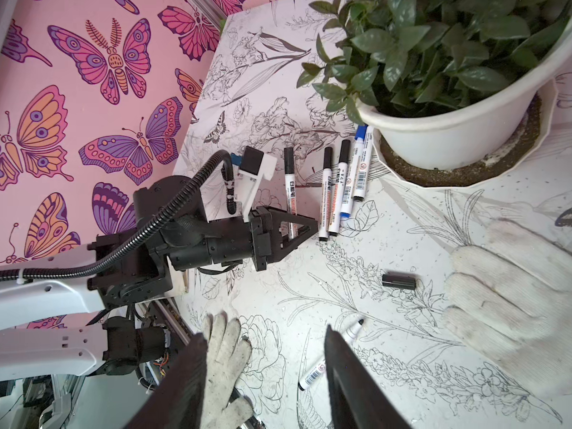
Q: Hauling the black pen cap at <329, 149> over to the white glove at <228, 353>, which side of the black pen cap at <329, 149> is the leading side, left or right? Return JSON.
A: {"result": "left"}
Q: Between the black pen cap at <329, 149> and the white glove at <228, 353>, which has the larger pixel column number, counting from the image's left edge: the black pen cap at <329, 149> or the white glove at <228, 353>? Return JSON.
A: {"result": "the black pen cap"}
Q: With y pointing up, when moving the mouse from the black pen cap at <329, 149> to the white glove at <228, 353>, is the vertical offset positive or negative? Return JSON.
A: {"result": "negative"}
